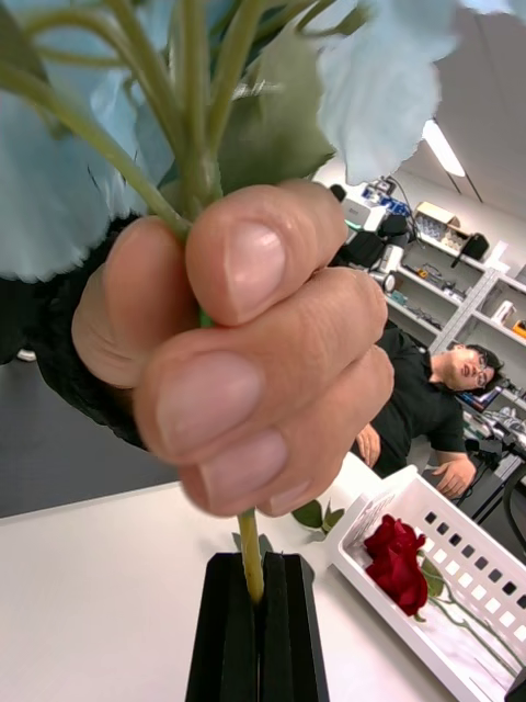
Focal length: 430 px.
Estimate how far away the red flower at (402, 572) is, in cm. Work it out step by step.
Actual size ≈ 7.9 cm
Edge pixels: (383, 552), (426, 598)
Size in pixels = √((426 - 383)² + (598 - 552)²) = 63 px
Distance = focal length · actual size / size in pixels = 430 · 7.9 / 63 = 53.9 cm
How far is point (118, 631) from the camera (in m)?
0.37
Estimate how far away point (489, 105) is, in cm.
372.6
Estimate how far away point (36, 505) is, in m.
0.43
